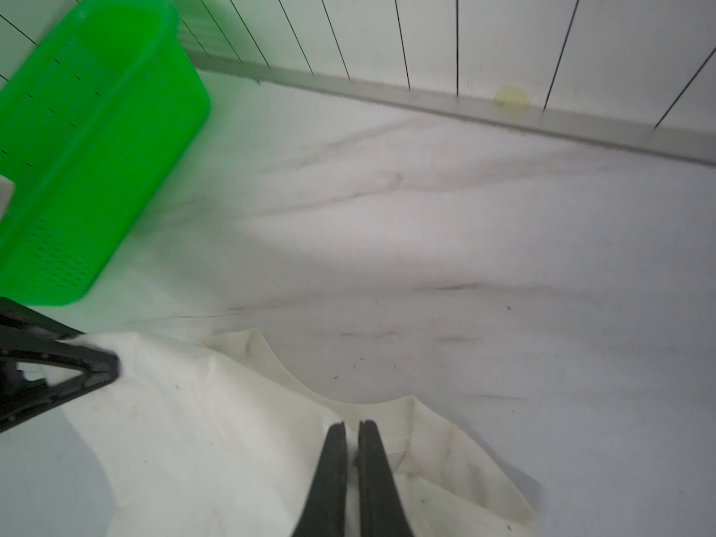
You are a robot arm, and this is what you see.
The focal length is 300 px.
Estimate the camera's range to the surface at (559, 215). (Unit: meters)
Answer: 0.214
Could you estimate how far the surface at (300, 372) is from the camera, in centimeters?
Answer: 23.7
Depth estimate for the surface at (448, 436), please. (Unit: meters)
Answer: 0.190
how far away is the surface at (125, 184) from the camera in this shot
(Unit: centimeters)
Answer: 32.3
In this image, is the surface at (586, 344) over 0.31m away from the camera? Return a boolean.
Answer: False
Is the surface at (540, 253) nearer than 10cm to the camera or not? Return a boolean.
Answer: False
